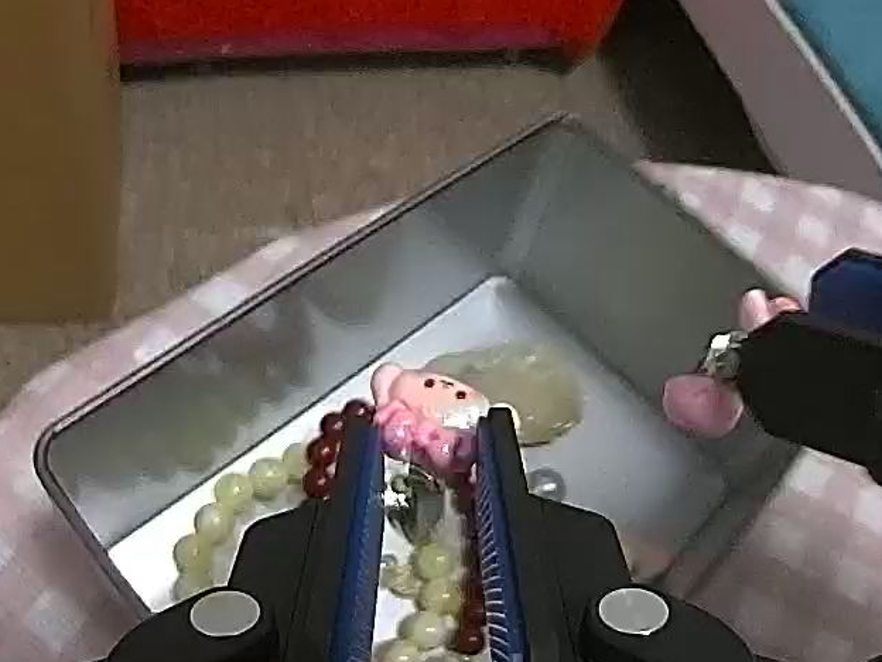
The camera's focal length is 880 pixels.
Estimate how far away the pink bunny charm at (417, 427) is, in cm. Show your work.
Real span ≈ 1.4 cm
Edge pixels: (407, 457), (436, 374)
Apparent span = √((436 − 407)² + (457 − 374)²) = 88 px
Depth = focal length × real span ÷ apparent span = 880 × 1.4 ÷ 88 = 14.0 cm
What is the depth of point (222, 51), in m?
1.216
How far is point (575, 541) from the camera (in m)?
0.089
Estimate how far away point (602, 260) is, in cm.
22.3
